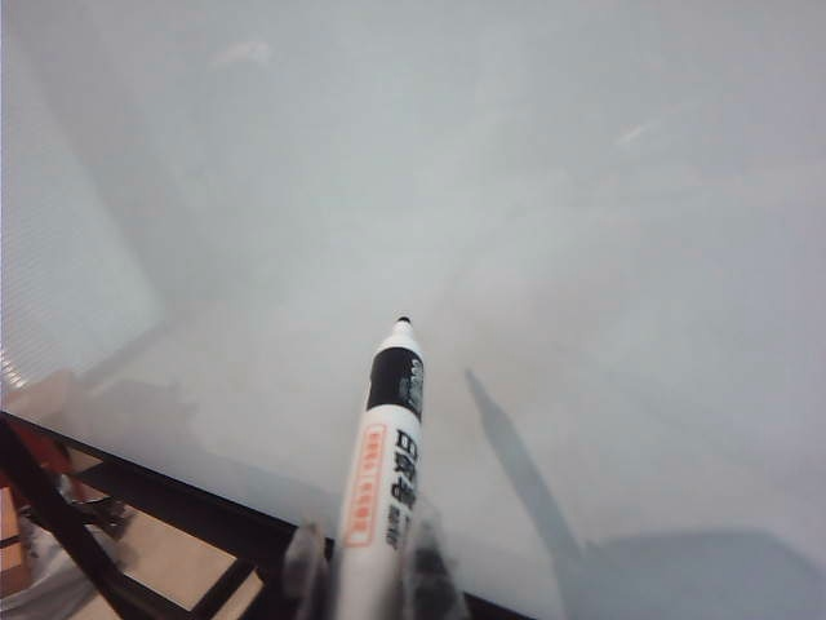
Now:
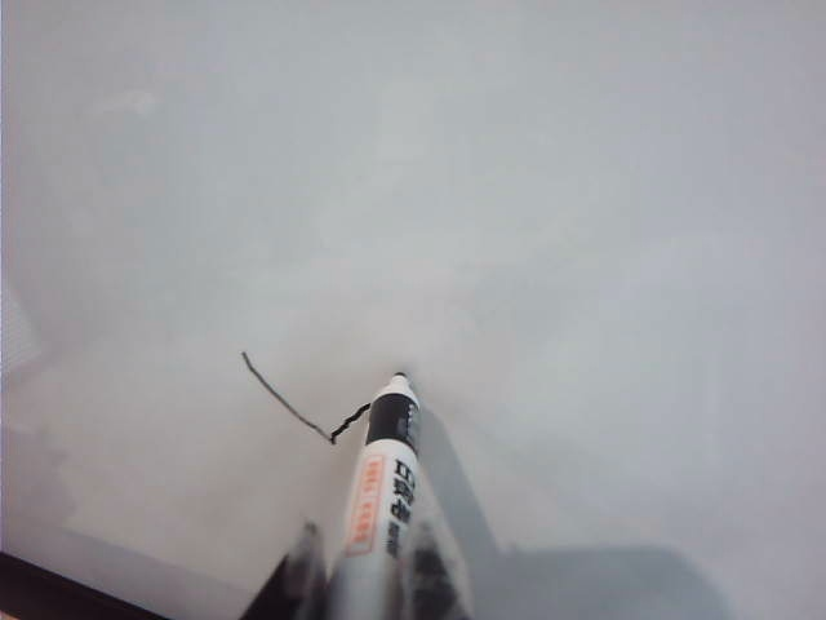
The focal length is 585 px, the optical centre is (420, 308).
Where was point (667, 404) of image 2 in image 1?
out of view
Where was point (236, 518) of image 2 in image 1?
hidden
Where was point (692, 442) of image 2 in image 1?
out of view
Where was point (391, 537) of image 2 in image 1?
on the gripper
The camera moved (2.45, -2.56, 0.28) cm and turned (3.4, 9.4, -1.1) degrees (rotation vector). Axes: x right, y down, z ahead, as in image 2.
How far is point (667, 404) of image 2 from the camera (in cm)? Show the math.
In image 1: out of view, so can't triangulate
Depth ≈ 16.3 cm
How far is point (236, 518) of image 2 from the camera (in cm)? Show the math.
In image 1: hidden, so can't triangulate
Depth ≈ 29.4 cm
